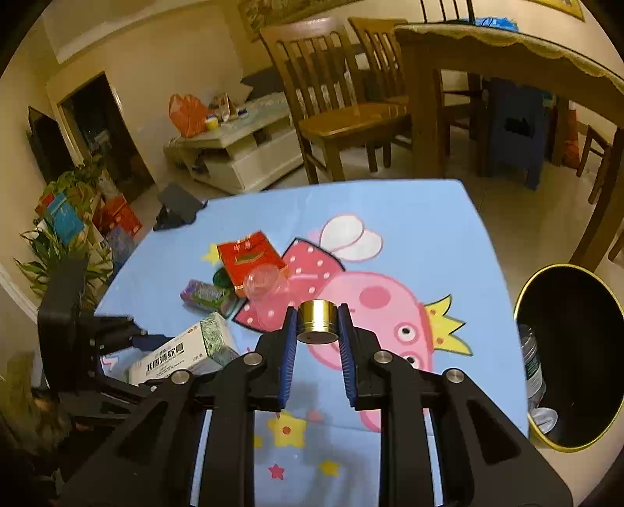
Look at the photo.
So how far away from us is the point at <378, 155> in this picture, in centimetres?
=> around 137 cm
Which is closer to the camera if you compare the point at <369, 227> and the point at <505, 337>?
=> the point at <505, 337>
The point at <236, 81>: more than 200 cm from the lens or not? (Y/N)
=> Y
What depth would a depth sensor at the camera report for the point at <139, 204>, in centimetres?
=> around 226 cm
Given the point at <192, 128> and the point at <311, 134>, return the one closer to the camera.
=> the point at <311, 134>
